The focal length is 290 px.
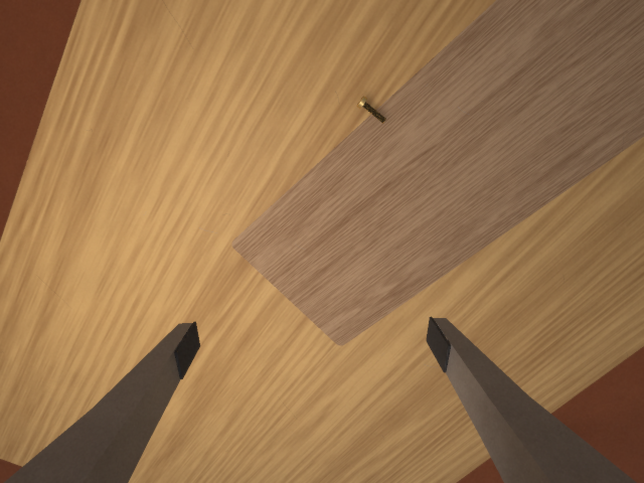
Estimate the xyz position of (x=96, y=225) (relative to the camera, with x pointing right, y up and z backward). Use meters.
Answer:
(-0.257, 0.018, -0.329)

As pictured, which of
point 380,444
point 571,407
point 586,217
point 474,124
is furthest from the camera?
point 571,407

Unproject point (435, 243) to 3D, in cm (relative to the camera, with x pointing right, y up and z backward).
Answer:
(13.2, -0.2, -33.7)

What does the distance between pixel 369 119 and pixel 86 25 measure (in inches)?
10.72

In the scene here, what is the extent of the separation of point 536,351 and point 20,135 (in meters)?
1.488

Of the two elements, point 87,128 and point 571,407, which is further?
point 571,407

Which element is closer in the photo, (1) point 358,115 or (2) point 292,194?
(1) point 358,115

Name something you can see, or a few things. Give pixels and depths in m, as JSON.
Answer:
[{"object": "bolt", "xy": [370, 110], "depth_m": 0.279}]

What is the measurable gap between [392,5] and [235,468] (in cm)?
66.2

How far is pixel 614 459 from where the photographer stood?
153.9cm

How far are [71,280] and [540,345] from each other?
61.1cm

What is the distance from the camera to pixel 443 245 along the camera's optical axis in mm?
338

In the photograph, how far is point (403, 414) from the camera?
0.437 m

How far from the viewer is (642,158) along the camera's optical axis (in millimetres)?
304

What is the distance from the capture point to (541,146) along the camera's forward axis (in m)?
0.299

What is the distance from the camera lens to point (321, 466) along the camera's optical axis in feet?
1.574

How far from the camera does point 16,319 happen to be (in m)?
0.374

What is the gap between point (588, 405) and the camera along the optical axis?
4.581 ft
